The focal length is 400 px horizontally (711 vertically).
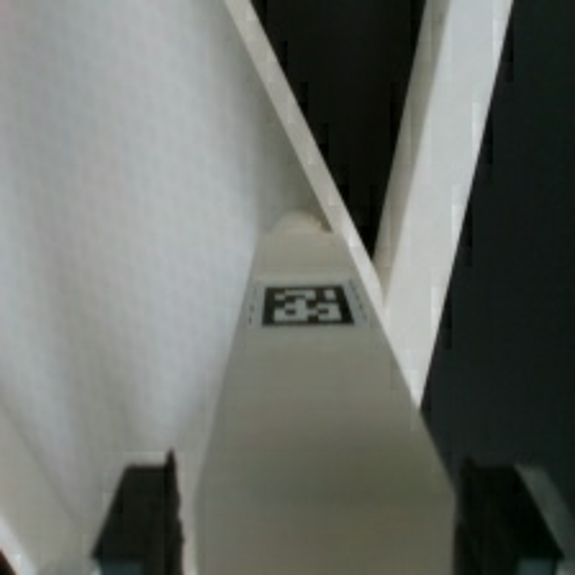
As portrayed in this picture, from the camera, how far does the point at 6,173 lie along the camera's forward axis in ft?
0.56

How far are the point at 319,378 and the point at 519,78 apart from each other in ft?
0.47

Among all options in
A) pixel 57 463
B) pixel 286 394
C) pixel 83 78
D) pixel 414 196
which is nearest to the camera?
pixel 286 394

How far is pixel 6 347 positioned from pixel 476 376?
0.692 ft

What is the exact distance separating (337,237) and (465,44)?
57 millimetres

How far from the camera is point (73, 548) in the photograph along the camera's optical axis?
192 millimetres

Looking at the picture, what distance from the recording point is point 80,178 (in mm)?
171

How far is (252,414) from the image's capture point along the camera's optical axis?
6.5 cm

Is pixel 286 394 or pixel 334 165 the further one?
pixel 334 165

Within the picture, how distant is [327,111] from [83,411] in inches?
5.21

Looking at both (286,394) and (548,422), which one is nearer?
(286,394)

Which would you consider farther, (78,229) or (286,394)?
(78,229)

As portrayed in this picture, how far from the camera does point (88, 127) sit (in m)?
0.17

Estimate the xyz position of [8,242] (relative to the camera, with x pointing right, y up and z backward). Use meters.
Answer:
(-0.121, 0.010, -0.174)

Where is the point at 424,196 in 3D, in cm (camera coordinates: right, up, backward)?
(4.8, 1.7, -14.5)

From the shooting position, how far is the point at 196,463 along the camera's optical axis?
187 millimetres

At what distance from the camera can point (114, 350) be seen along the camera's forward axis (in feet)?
0.59

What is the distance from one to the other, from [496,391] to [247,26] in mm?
142

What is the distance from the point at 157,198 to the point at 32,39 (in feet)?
0.20

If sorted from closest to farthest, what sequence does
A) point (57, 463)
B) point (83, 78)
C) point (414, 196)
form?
point (414, 196) < point (83, 78) < point (57, 463)

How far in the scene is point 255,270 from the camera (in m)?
0.12

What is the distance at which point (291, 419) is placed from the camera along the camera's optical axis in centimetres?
6.4

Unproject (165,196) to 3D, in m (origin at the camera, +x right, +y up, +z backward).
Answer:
(-0.053, 0.021, -0.172)
